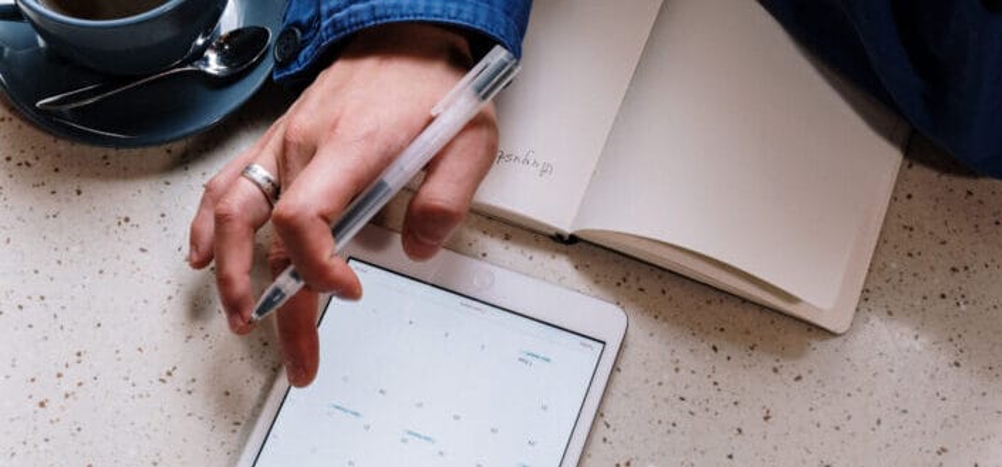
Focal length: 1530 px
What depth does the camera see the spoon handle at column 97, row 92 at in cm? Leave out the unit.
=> 68.6
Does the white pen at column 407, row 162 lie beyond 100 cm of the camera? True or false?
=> false
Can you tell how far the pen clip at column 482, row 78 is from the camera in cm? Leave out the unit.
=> 63.9
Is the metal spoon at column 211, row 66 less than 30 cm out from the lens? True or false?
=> false
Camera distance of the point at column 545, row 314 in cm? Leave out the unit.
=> 67.8
